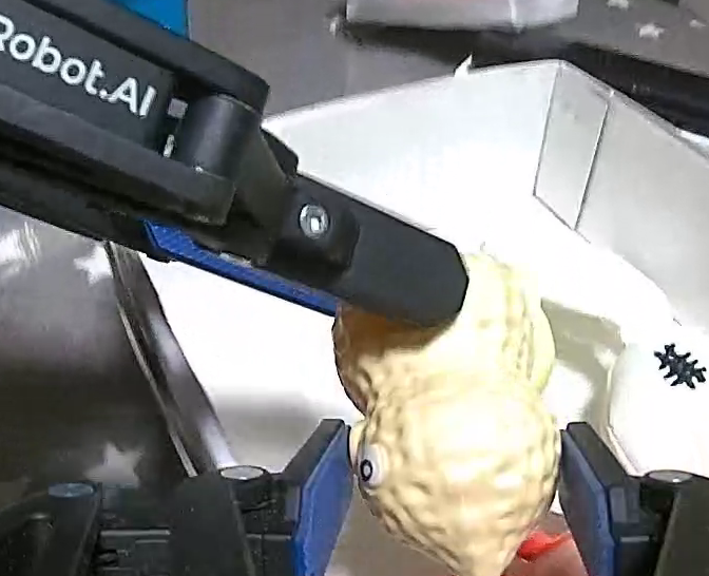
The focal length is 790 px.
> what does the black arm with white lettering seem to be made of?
plastic, with a metal screw
> Say the depth of the spot at pixel [449, 133].
approx. 30.4 cm
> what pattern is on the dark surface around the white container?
it has a pattern of pale stars on it.
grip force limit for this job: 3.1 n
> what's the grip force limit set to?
the grip force limit is 3.1 n.
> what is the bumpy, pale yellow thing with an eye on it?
a toy peanut
